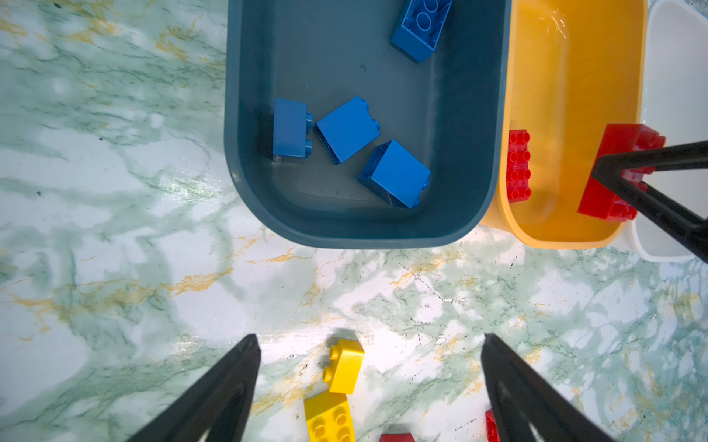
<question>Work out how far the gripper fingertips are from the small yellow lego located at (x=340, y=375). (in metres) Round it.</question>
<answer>My estimate: 0.12 metres.</answer>
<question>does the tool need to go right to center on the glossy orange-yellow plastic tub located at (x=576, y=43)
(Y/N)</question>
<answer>Y.</answer>
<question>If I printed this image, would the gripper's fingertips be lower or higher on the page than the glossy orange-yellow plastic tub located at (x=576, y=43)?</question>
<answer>The gripper's fingertips are lower in the image.</answer>
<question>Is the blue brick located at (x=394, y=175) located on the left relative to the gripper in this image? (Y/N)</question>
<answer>N.</answer>
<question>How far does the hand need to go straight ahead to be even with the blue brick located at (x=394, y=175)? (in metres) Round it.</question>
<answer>About 0.11 metres.</answer>
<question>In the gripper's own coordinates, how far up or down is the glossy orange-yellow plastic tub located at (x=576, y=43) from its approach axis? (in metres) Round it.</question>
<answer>Move 0.12 metres up.</answer>
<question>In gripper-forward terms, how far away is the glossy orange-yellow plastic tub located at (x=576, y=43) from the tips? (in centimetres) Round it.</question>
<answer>It's 25 centimetres.</answer>
